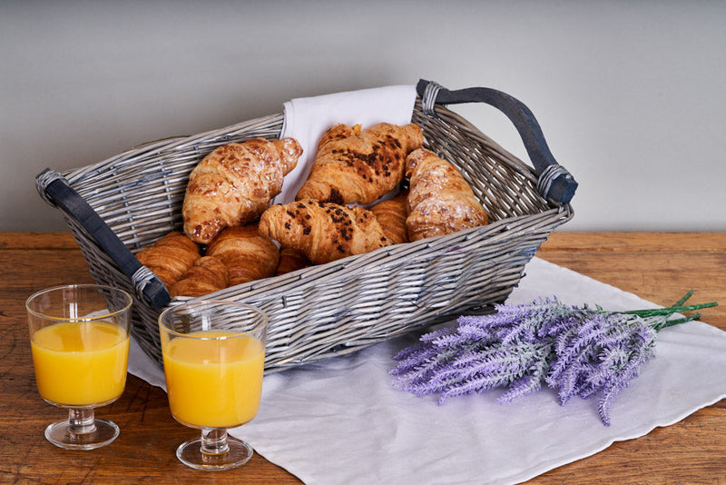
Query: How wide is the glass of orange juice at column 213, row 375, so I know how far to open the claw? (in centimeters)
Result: The glass of orange juice at column 213, row 375: about 7.2 cm.
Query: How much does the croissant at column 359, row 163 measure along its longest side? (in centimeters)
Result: Around 14.6 cm, longest side.
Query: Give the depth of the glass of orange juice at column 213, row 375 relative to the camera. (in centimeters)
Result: I'd say 83.5 cm.
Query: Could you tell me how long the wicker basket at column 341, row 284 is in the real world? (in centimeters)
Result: 44.1 cm end to end.
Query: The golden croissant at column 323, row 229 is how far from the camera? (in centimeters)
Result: It's about 103.0 cm away.
